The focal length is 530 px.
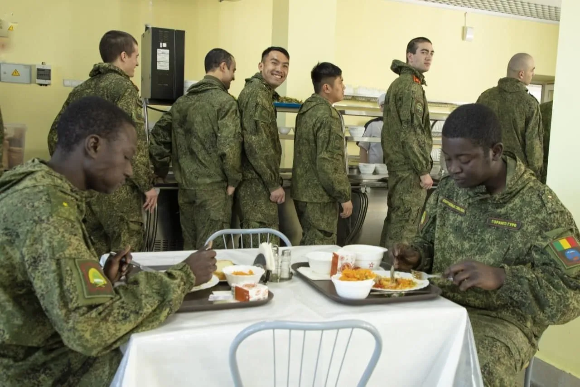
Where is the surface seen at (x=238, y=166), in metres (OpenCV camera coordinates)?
(-0.32, -0.17, 3.31)

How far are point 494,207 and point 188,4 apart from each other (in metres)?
4.25

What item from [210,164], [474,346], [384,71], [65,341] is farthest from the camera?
[384,71]

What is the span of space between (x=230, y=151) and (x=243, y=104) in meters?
0.35

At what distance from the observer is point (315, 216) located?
3506 millimetres

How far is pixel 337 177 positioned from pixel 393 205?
25.9 inches

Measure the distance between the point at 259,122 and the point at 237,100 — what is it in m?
0.30

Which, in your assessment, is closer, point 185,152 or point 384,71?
point 185,152

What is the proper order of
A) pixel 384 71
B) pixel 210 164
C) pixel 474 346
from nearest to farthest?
pixel 474 346
pixel 210 164
pixel 384 71

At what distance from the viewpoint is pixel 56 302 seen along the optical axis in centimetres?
113

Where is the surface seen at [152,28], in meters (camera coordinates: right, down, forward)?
(-1.00, -1.20, 3.88)

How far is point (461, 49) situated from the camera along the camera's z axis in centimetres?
697

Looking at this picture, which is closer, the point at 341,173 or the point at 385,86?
the point at 341,173

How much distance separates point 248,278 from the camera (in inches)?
61.7

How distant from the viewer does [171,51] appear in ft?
13.0

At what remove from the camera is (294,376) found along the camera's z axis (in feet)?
4.51

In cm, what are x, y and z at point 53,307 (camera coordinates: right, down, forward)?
(-51, 24, 114)

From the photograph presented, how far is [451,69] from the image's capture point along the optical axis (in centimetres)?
693

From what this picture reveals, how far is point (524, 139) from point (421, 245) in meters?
2.17

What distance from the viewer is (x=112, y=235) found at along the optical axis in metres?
3.08

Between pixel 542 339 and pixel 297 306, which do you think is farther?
pixel 542 339

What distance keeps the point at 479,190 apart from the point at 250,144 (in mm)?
1740

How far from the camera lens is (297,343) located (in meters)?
1.37
